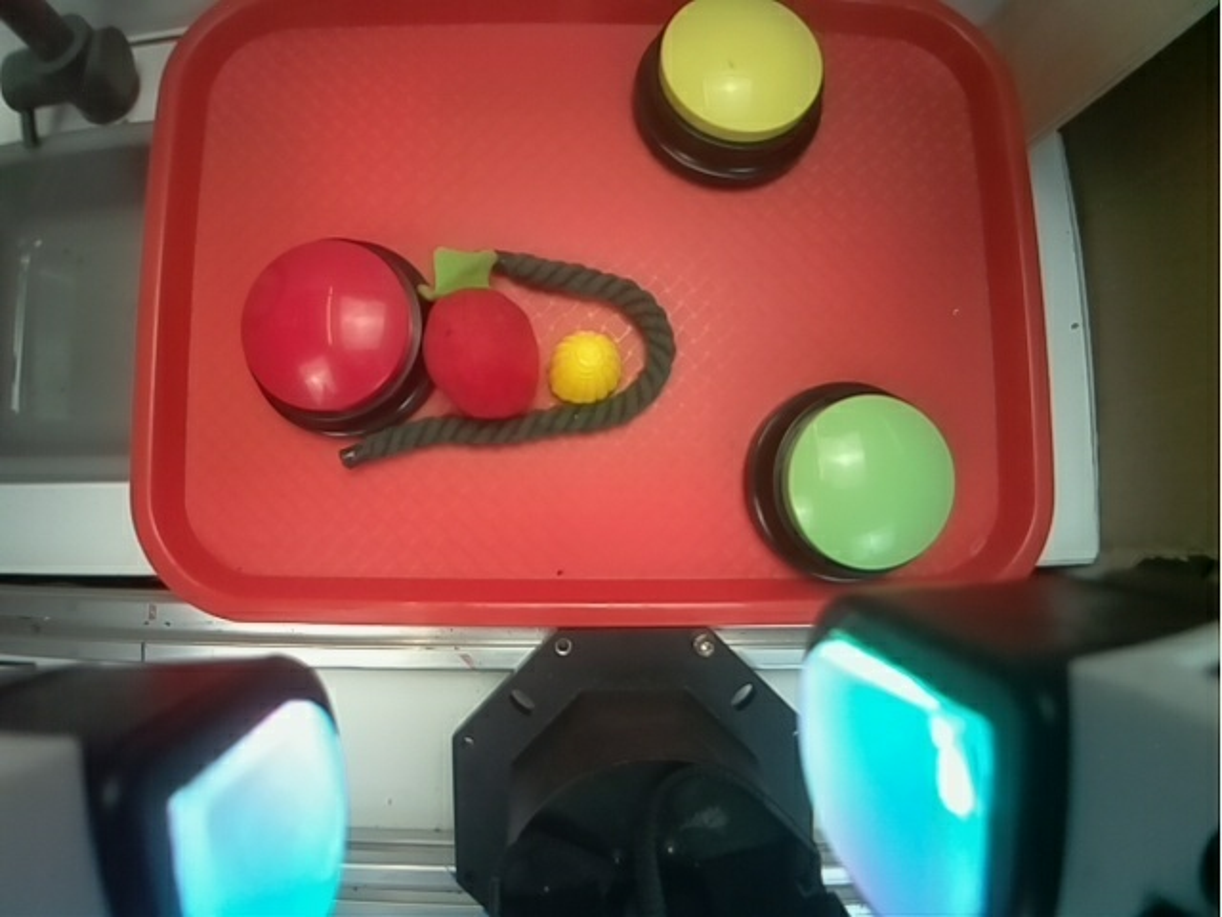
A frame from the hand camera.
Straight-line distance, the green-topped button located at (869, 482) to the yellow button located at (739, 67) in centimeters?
18.0 cm.
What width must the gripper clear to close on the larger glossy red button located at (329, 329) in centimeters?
7.3 cm.
